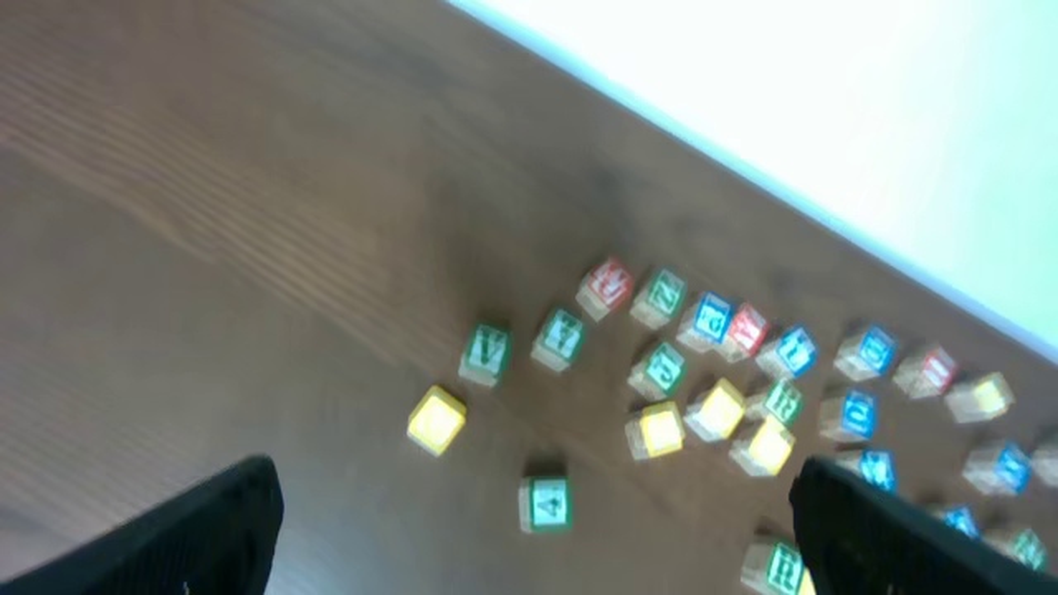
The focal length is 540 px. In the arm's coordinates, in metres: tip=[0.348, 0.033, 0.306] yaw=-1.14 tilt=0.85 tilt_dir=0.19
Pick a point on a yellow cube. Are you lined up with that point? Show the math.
Yellow cube: pixel (438, 415)
Going straight down, the gripper lands at: (413, 494)
Error right in the picture ≈ 0.011 m
Error up in the picture ≈ 0.052 m
Picture right, in the arm's axes = (cos(yaw), sin(yaw)) = (cos(-1.14), sin(-1.14)) = (0.418, -0.909)
Picture up, in the arm's axes = (-sin(yaw), cos(yaw)) = (0.909, 0.418)
Move = error right × picture right + error up × picture up = 0.011 × (0.418, -0.909) + 0.052 × (0.909, 0.418) = (0.052, 0.012) m
Goal = tip + move = (0.348, 0.033) + (0.052, 0.012) = (0.400, 0.045) m
Distance to move = √(0.052² + 0.012²) = 0.053 m
Lined up (within 0.02 m)? 0.053 ≥ 0.02, so no
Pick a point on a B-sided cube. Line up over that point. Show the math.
B-sided cube: pixel (604, 291)
Going straight down, the gripper lands at: (413, 494)
Error right in the picture ≈ 0.139 m
Error up in the picture ≈ 0.159 m
Picture right, in the arm's axes = (cos(yaw), sin(yaw)) = (cos(-1.14), sin(-1.14)) = (0.418, -0.909)
Picture up, in the arm's axes = (-sin(yaw), cos(yaw)) = (0.909, 0.418)
Move = error right × picture right + error up × picture up = 0.139 × (0.418, -0.909) + 0.159 × (0.909, 0.418) = (0.203, -0.060) m
Goal = tip + move = (0.348, 0.033) + (0.203, -0.060) = (0.551, -0.027) m
Distance to move = √(0.203² + (-0.060)²) = 0.212 m
Already lined up (within 0.02 m)? 0.212 ≥ 0.02, so no
